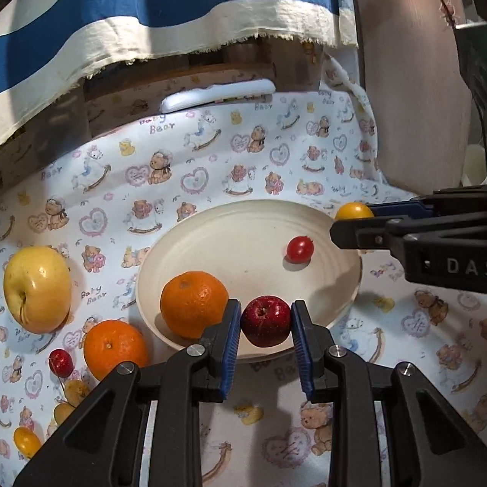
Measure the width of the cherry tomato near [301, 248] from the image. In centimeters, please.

2.5 cm

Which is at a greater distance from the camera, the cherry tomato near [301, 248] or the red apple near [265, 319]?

The cherry tomato

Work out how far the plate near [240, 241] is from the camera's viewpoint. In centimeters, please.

24.6 cm

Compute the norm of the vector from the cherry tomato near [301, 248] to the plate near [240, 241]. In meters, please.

0.071 m

